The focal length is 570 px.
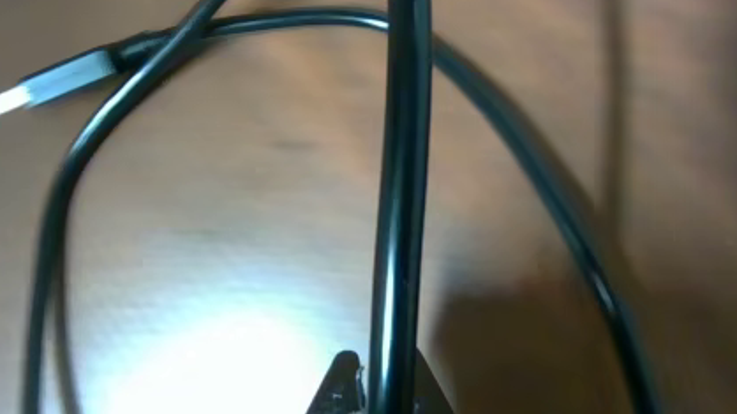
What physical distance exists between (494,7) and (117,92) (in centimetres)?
9.2

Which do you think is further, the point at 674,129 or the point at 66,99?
the point at 66,99

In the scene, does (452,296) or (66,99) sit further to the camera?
(66,99)

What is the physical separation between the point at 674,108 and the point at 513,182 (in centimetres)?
3.6

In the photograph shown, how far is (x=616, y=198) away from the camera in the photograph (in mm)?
119

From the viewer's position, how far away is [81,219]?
0.460 ft

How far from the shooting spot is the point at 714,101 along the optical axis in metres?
0.12

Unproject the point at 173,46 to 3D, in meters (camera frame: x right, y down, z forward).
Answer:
(-0.047, -0.039, 0.137)

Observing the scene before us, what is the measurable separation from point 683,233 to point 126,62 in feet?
0.44

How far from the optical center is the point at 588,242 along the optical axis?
118 mm

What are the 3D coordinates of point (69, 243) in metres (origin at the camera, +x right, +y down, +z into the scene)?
(-0.074, 0.009, 0.140)

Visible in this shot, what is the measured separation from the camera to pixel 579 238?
4.66 inches

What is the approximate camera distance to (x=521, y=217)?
121 mm

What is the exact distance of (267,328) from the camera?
0.13 metres

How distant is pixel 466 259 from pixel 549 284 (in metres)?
0.02

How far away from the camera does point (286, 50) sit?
0.14 metres

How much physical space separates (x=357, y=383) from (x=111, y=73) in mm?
103

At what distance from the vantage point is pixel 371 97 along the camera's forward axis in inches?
5.13

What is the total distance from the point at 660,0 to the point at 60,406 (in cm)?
16.5

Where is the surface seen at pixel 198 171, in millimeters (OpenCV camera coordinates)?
(-40, -8, 136)
